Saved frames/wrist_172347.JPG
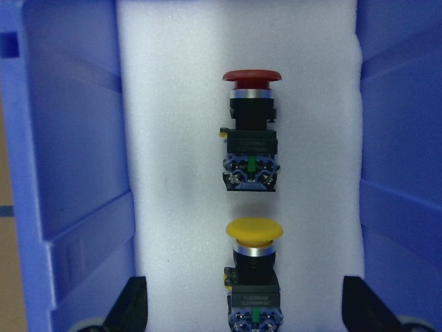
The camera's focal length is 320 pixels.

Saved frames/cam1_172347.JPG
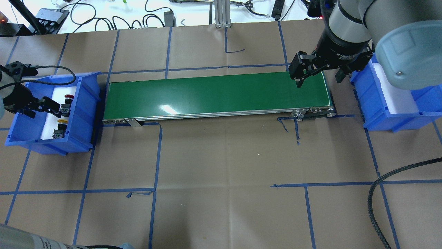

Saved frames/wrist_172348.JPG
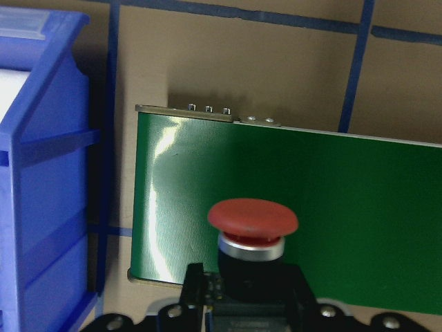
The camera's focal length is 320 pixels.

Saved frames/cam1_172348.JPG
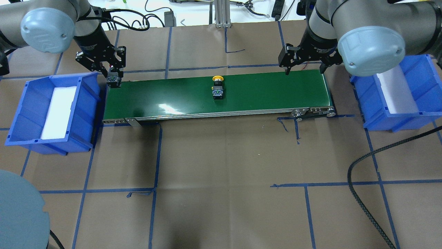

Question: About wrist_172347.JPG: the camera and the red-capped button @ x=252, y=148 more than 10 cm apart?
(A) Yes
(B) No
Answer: A

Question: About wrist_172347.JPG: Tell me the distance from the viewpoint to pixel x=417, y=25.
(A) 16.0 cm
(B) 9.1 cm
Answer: A

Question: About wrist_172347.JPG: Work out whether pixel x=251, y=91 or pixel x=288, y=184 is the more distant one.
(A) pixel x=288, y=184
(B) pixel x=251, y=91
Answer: A

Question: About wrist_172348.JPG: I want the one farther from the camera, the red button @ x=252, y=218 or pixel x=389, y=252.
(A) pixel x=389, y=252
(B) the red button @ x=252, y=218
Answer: A

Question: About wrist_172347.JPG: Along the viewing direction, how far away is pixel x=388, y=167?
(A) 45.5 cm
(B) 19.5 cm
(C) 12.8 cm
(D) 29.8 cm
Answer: B

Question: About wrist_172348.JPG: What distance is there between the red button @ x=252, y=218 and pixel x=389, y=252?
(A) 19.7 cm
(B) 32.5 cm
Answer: A

